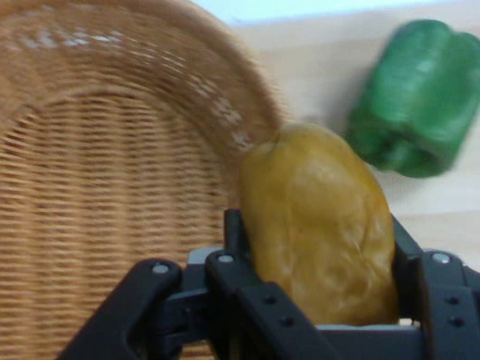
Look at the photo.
Should the operator aim the camera further right or left to frame the wicker basket @ (67, 193) in the middle?
=> left
To slide the green bell pepper @ (423, 96) away from the centre of the photo, which side of it should you push on, right or left?
=> left
